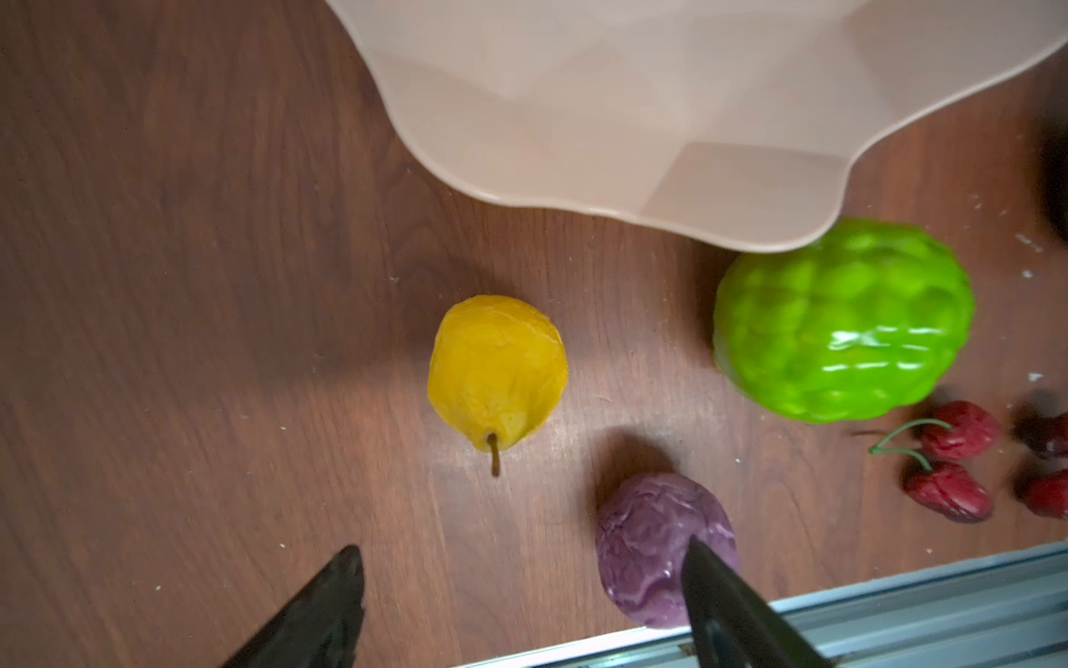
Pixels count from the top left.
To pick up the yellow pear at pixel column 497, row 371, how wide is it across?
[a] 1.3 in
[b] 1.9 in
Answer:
b
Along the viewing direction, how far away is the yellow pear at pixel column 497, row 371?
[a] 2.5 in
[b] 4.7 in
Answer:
b
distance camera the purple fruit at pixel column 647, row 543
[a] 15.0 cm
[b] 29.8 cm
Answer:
a
